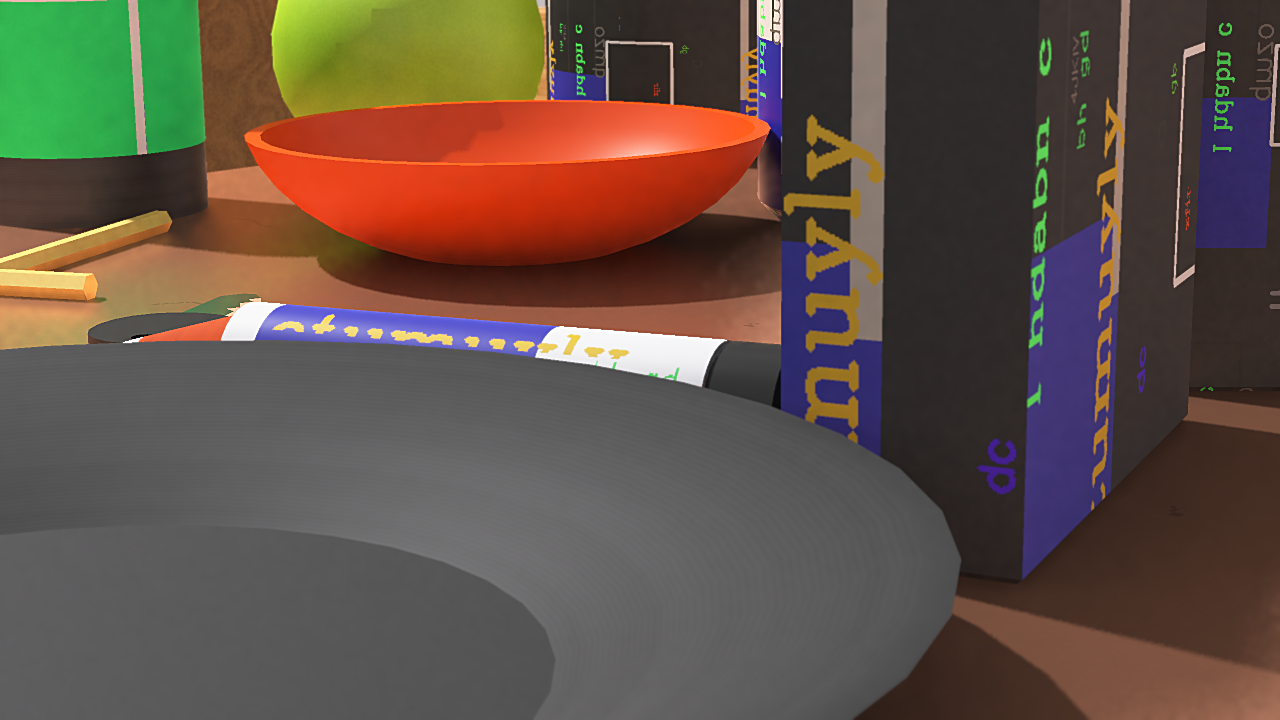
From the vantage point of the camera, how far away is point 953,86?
0.746ft

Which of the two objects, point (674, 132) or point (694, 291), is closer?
point (694, 291)

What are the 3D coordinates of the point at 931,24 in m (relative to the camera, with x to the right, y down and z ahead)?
(0.030, -0.035, 0.227)

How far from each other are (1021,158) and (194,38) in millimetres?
297

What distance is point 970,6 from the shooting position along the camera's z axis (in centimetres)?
22.5

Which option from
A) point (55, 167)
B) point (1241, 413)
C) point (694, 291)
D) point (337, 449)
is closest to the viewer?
point (337, 449)

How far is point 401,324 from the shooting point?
0.948ft

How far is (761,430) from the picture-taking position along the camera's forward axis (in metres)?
0.236

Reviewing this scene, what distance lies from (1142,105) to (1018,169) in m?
0.045

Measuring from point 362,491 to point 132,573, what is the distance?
0.095 feet

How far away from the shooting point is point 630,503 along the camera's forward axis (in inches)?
9.03

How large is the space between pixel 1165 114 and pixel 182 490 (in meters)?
0.129

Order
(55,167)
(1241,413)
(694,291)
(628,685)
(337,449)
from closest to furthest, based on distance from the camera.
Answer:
(628,685) < (337,449) < (1241,413) < (694,291) < (55,167)

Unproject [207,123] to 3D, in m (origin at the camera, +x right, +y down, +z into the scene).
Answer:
(-0.177, -0.097, 0.901)

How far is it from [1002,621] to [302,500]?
0.261 feet

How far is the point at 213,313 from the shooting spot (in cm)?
36.8

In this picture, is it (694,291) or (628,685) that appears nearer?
(628,685)

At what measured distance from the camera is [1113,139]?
253mm

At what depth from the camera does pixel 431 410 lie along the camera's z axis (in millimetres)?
259

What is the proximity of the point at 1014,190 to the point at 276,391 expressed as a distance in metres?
0.094

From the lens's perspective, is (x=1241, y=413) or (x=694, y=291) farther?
(x=694, y=291)

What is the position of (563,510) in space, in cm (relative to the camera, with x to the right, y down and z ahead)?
(-0.8, 1.6, 23.3)

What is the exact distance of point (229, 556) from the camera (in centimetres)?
23.6
